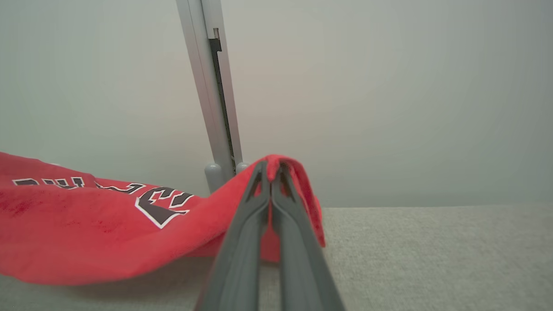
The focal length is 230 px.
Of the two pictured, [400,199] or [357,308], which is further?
[400,199]

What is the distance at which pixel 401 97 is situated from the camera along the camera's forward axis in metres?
0.387

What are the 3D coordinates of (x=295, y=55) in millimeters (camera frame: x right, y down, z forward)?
(31, -163, 365)

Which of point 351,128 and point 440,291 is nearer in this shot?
point 440,291

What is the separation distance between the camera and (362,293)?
0.507 ft

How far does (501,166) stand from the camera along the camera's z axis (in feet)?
1.450

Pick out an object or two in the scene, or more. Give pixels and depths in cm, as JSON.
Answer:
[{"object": "grey table", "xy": [439, 259], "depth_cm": 17.6}]

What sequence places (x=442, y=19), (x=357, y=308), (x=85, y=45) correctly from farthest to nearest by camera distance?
(x=85, y=45) > (x=442, y=19) > (x=357, y=308)

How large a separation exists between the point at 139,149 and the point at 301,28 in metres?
0.404

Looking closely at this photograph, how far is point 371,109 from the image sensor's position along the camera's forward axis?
0.402 m

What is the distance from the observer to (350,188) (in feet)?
1.640

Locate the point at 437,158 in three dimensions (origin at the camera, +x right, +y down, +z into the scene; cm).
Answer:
(31.8, 0.6, 44.3)

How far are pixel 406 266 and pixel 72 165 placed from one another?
26.85 inches

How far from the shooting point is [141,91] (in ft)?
1.346

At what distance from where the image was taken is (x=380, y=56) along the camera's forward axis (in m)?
0.356

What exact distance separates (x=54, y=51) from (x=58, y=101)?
10.4 centimetres

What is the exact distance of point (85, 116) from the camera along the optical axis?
442 mm

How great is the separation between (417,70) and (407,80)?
0.020 m
